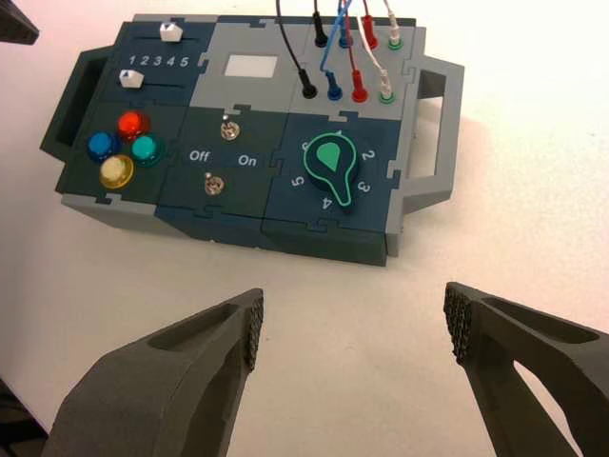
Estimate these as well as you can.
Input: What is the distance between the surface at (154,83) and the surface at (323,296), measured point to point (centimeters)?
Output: Around 26.0 cm
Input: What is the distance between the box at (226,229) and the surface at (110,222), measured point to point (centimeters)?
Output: Around 13.6 cm
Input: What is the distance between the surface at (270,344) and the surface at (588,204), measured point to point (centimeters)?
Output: Around 30.4 cm
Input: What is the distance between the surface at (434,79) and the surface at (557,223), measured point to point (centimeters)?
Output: Around 16.4 cm
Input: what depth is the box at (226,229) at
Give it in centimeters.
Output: Around 34.6 cm
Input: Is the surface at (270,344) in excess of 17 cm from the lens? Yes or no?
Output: Yes
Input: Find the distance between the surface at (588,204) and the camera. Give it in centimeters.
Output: Around 33.5 cm
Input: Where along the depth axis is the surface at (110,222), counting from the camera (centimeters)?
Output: Around 40.4 cm
